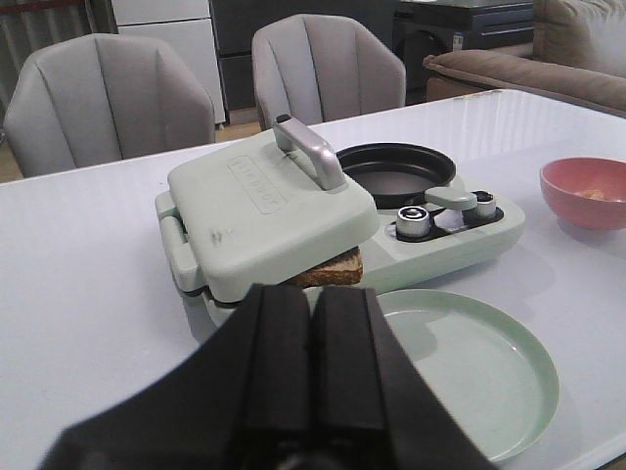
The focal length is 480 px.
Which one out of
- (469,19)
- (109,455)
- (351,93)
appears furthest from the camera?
(469,19)

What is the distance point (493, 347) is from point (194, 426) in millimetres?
406

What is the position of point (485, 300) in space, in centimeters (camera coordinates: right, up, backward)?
(17.4, -8.8, -48.8)

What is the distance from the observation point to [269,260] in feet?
1.301

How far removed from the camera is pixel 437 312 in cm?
46.2

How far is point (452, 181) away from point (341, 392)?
546 mm

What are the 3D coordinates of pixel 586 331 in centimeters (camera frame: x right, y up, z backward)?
(24.9, -10.8, -44.3)

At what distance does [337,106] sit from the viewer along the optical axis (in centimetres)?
149.2

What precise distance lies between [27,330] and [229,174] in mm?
255

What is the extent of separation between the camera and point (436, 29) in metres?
2.195

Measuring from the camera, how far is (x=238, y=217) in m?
0.447

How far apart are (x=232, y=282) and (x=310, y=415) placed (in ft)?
1.066

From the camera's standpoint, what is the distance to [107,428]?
63 mm

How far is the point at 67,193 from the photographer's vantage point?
0.776 meters

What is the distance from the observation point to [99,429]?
0.063 m

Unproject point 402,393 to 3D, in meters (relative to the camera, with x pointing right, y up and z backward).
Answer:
(0.014, -0.029, -0.078)

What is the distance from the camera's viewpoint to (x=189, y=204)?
1.625ft

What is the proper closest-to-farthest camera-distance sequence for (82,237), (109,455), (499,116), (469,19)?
1. (109,455)
2. (82,237)
3. (499,116)
4. (469,19)

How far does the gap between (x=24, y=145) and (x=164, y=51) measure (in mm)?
417

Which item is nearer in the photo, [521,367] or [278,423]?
[278,423]

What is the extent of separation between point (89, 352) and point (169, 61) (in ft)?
3.238

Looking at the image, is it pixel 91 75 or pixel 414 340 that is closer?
pixel 414 340

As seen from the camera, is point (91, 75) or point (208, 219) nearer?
point (208, 219)
